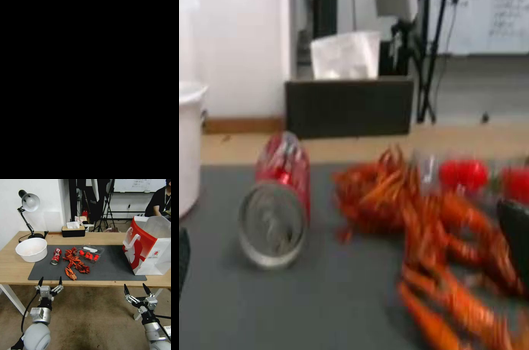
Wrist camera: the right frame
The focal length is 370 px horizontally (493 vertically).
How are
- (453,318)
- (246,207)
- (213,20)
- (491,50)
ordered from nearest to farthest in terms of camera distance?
(453,318), (246,207), (213,20), (491,50)

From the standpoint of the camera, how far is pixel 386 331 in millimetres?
226

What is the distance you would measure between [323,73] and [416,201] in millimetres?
425

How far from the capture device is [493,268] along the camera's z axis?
10.64 inches

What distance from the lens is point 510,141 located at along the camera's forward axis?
2.114ft

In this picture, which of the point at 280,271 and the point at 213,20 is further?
the point at 213,20

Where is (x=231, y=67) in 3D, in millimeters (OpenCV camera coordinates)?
(-232, -153, 690)

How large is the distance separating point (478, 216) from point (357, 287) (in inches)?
4.97

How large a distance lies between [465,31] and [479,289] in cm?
261.5

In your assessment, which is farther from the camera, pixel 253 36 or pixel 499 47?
pixel 499 47

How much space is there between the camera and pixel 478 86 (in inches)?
116.70

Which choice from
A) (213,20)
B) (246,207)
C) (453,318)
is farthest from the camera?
(213,20)

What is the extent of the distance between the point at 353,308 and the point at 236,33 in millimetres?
550

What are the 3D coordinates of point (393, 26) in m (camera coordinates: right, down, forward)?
(0.232, -0.661, 2.287)

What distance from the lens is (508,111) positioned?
304.4cm

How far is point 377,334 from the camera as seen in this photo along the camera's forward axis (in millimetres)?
224

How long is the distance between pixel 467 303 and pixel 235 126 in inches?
22.72

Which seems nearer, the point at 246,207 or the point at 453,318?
the point at 453,318

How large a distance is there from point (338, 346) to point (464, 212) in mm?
157

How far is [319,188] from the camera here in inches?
17.46

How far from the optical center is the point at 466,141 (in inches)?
25.71

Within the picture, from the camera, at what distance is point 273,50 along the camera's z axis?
0.69 metres

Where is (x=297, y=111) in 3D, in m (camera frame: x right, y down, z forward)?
(-0.099, -0.083, 0.648)
